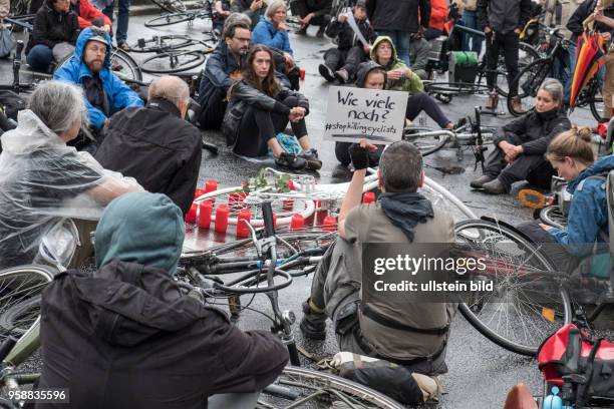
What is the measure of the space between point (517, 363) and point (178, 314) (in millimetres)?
3455

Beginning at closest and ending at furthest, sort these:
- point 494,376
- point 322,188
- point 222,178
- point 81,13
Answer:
point 494,376 → point 322,188 → point 222,178 → point 81,13

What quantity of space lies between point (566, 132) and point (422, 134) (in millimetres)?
3093

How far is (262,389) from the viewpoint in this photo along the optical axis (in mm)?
3834

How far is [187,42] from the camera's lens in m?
14.2

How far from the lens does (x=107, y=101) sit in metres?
8.95

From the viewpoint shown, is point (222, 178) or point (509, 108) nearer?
point (222, 178)

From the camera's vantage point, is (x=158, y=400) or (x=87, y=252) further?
(x=87, y=252)

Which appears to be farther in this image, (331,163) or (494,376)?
(331,163)

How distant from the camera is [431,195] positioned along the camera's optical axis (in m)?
7.42

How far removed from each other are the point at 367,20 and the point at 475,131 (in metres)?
3.74

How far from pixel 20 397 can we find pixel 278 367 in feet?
3.36

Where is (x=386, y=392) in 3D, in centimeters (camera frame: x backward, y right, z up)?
(-523, 41, -97)

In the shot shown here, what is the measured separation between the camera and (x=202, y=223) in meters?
7.62

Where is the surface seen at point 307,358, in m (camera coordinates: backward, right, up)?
(-6.02, 0.00, -0.92)

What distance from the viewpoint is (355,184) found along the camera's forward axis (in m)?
5.87

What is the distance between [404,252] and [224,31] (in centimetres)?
581

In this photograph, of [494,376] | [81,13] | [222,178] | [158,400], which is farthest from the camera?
[81,13]

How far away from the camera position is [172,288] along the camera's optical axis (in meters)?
3.52

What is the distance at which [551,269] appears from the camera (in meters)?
6.60

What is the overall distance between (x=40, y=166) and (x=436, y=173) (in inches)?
210

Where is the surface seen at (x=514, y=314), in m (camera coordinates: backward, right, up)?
(-6.51, 1.33, -0.71)

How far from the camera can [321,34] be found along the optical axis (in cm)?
1852
